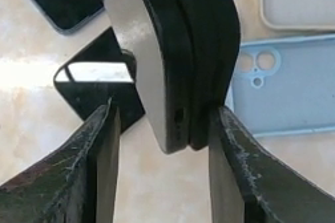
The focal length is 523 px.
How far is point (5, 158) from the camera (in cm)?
41.1
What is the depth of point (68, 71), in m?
0.415
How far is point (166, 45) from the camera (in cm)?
11.8
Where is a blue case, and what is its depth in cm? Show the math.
Position in the image: (327, 82)
Opposite edges: (317, 36), (326, 131)
Apparent span = √((326 − 317)² + (131 − 36)²) = 95 px
Real span ≈ 7.7 cm
Distance = focal length × real span ÷ apparent span = 523 × 7.7 ÷ 95 = 42.4 cm
